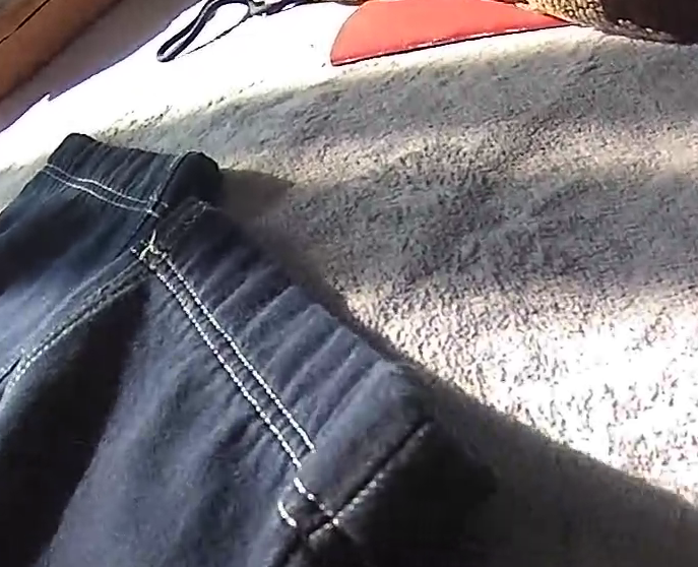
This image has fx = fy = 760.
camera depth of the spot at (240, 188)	330 millimeters.
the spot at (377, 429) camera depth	149 millimeters.
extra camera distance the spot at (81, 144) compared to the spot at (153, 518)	255 millimeters.
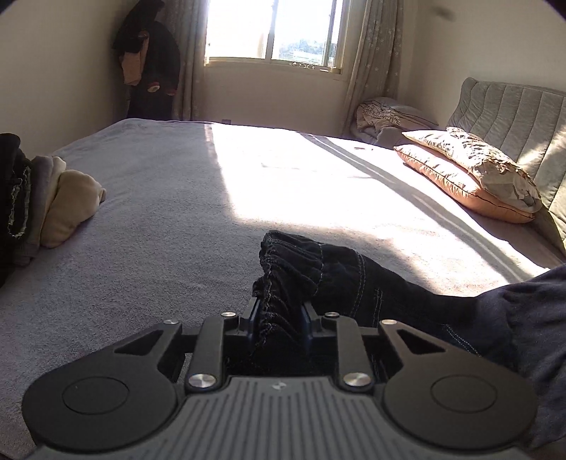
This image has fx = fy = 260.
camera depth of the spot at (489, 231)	602 millimeters.
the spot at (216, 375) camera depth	62 millimeters.
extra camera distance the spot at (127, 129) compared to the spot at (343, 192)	450 millimeters.
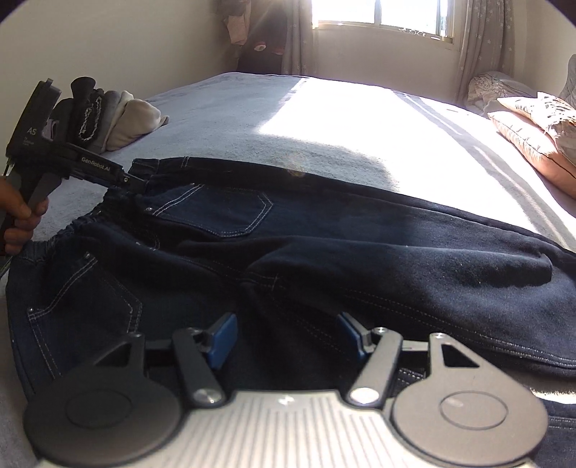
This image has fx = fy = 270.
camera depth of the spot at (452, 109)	979 millimeters.
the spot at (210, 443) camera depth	41 millimeters.
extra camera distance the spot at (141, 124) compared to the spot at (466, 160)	81 millimeters.
